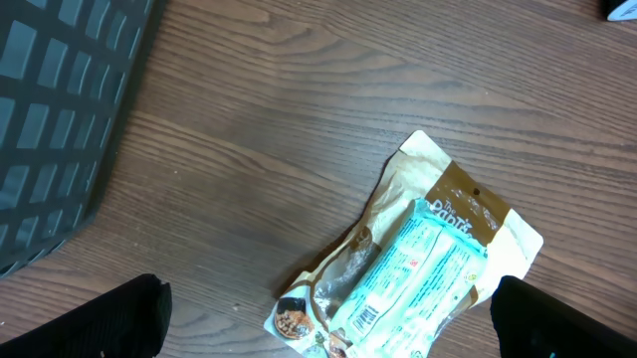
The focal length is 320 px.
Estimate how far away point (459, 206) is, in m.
0.28
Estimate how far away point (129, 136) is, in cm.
29.4
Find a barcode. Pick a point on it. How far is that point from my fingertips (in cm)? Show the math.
Where the fingertips would meet: at (316, 294), depth ≈ 9.5 cm
Barcode: at (365, 318), depth ≈ 25.5 cm
Forward = object depth - fingertip depth = 25.5 - 9.5 = 16.0 cm
Right of the fingertips ≈ 3.7 cm
Down from the fingertips ≈ 7.6 cm
Distance = √(forward² + right² + down²) = √(16.0² + 3.7² + 7.6²) = 18.1 cm
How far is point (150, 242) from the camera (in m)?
0.30
